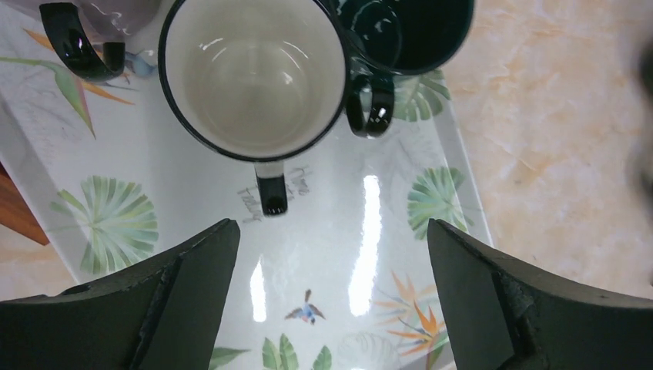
<question>Along the gripper's axis, how far is the white mug at pixel [255, 61] ahead of the jaws? Reply in plain English.</question>
<answer>Along the tool axis, the white mug at pixel [255, 61] sits beyond the tool tip by 14.4cm.</answer>
<question>how much do we shift the wrist sideways to center the fingers on the dark mug at pixel [404, 34]
Reply in plain English.</question>
<answer>Centering the tool tip on the dark mug at pixel [404, 34] calls for a sideways translation of 5.6cm to the right.</answer>
<question>Which way should I jog the tool to line it up with the white mug at pixel [255, 61], left or right? Reply in plain English.</question>
<answer>For alignment with the white mug at pixel [255, 61], the direction of travel is left.</answer>
<question>What's the straight-line gap from fingertip to the leaf-print tray at pixel [125, 186]? Reply in plain English.</question>
<answer>Straight-line range from the fingertips to the leaf-print tray at pixel [125, 186]: 17.2cm.</answer>
<question>How far in front of the end effector tip, along its axis, is the dark mug at pixel [404, 34]? Reply in plain English.</question>
<answer>The approach-axis offset between the TCP and the dark mug at pixel [404, 34] is 17.4cm.</answer>
